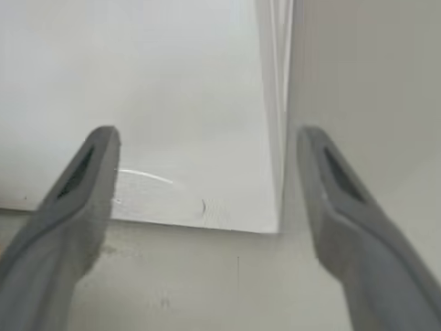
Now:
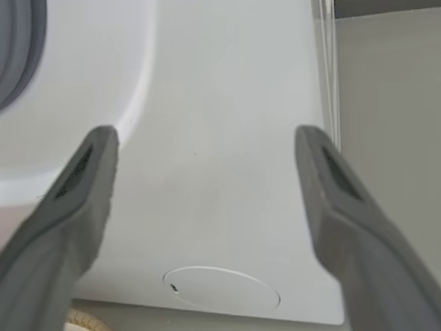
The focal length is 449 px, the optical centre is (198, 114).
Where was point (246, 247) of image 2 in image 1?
[157, 141]
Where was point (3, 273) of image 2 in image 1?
on the gripper
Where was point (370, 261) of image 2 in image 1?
on the gripper
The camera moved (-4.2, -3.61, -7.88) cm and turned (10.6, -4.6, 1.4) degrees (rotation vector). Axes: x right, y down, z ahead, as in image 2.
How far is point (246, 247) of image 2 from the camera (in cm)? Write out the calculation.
Match in image 1: (157, 141)
Lens distortion: small
Without the rotation = (157, 141) rotated by (-10.6, 4.6, -1.4) degrees = (194, 227)
Parallax in x = 194 - 246 = -52 px
Pixels from centre = 194 - 198 = -4 px
Depth = (focal length * move right - pixels from centre * move ahead) / parallax = (449 * (-4.2) - (-4) * (-7.88)) / (-52) = (-1885.8 - 31.52) / (-52) = -1917.32 / (-52) = 36.9 cm
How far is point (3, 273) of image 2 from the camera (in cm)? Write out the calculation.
Match in image 1: it moves with the camera, so can't triangulate
Depth by eye ~ 7.2 cm
